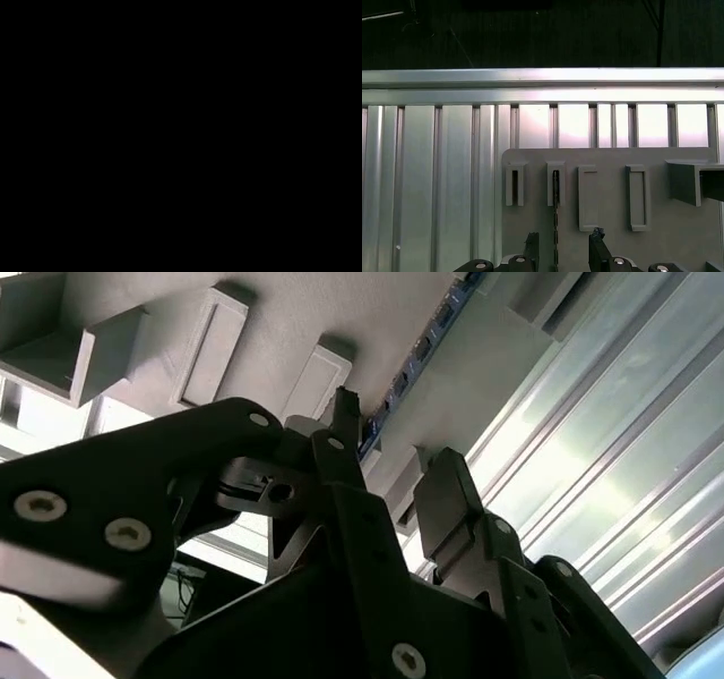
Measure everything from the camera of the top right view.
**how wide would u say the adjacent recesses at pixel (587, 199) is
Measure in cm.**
1.8 cm

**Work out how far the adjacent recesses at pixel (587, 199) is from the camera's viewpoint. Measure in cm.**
20.7 cm

